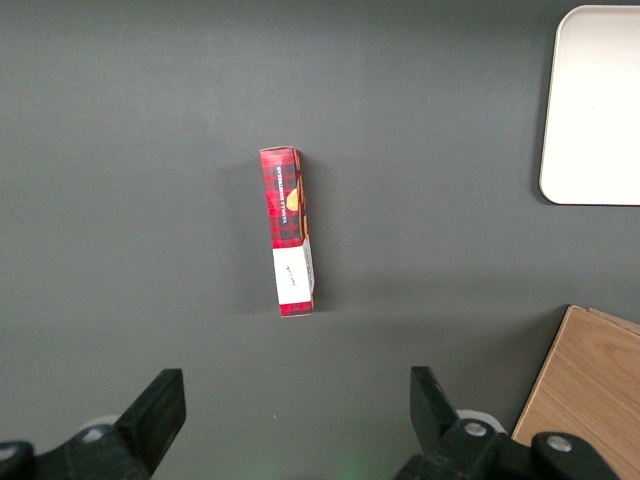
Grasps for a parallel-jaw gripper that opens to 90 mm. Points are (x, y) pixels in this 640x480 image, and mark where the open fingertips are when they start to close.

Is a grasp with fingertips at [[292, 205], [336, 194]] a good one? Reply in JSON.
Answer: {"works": false, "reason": "finger_hits_object"}

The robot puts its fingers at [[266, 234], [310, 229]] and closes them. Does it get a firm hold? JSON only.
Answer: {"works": true}

